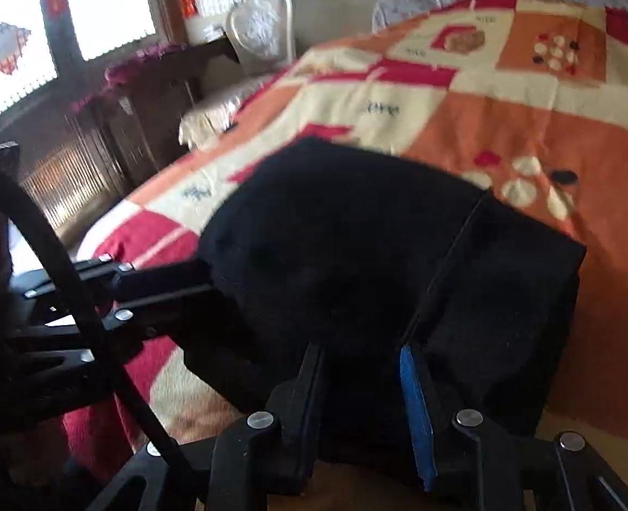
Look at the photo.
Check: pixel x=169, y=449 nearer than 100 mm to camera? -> yes
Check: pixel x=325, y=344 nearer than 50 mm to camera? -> no
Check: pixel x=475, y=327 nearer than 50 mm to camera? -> no
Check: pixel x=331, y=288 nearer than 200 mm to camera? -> yes
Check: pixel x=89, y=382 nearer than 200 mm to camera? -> yes
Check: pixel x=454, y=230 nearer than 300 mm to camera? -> yes
